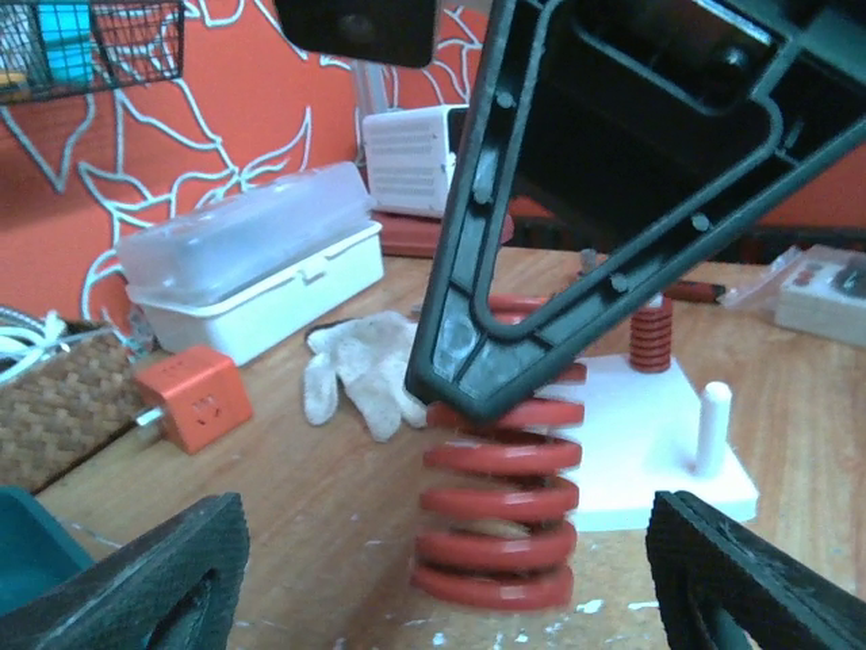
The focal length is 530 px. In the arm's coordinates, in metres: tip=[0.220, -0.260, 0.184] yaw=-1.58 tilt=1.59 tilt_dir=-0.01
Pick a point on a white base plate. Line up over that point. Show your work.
White base plate: at (636, 467)
Where the gripper would land: (446, 517)
Gap right in the image: about 0.087 m
Gap up in the image: about 0.175 m
Image right, in the arm's axes = (cos(yaw), sin(yaw)) = (cos(-1.58), sin(-1.58)) = (-0.009, -1.000)
Image up, in the arm's axes = (-sin(yaw), cos(yaw)) = (1.000, -0.009)
Move = gap right * image right + gap up * image up = 0.087 * (-0.009, -1.000) + 0.175 * (1.000, -0.009) = (0.174, -0.089) m
Goal = tip + move = (0.220, -0.260) + (0.174, -0.089) = (0.394, -0.349) m
Length of the move = sqrt(0.174^2 + (-0.089)^2) = 0.195 m
Lined up before moving (within 0.02 m)? 0.195 >= 0.02, so no
